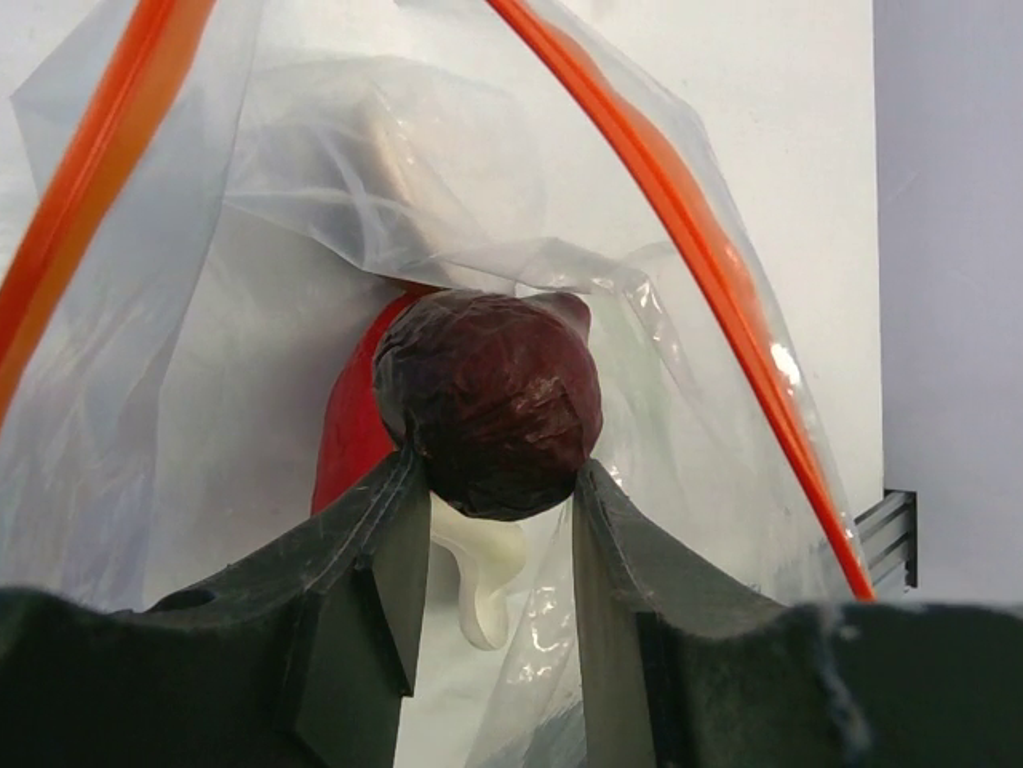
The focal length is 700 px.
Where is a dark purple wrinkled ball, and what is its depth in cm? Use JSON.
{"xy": [481, 367], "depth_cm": 13.3}
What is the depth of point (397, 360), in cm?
14.3
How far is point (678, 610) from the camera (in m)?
0.07
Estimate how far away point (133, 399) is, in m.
0.21
